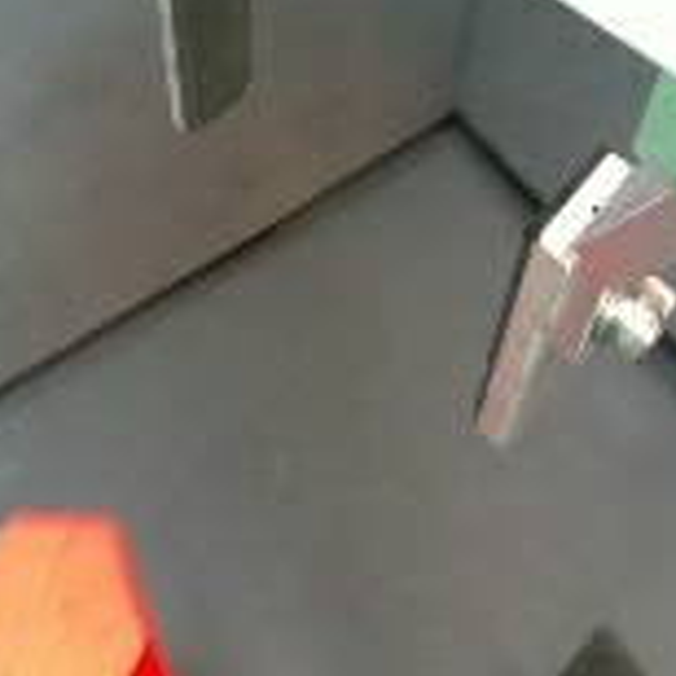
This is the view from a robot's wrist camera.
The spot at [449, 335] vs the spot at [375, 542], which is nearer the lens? the spot at [375, 542]
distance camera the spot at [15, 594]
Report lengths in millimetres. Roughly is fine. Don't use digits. one hundred fifty-seven millimetres
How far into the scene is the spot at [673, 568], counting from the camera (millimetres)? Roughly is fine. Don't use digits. two hundred seventy-six millimetres
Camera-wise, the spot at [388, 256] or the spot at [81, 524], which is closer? the spot at [81, 524]
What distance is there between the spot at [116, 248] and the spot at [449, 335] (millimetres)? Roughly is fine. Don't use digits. one hundred fifty-nine millimetres
